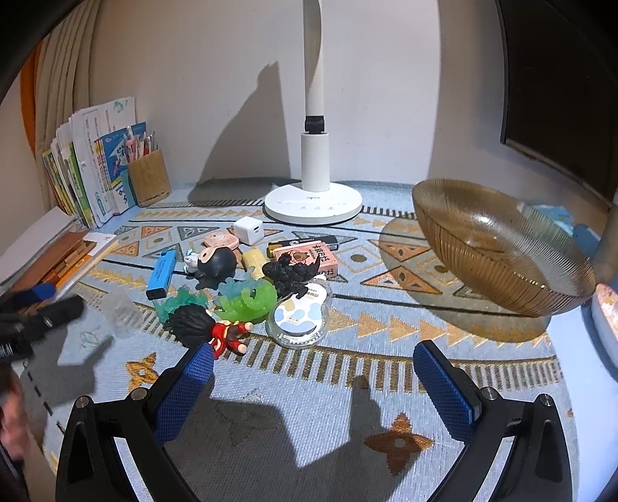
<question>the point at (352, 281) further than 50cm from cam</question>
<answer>No.</answer>
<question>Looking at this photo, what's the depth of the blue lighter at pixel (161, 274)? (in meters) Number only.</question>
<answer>0.231</answer>
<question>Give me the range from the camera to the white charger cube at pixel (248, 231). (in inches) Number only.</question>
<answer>10.9</answer>
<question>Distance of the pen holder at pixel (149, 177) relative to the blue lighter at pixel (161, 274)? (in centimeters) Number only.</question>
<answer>35.4</answer>
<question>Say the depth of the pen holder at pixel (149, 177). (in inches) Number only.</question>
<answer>16.5</answer>
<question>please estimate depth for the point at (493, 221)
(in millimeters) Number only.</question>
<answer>292</answer>
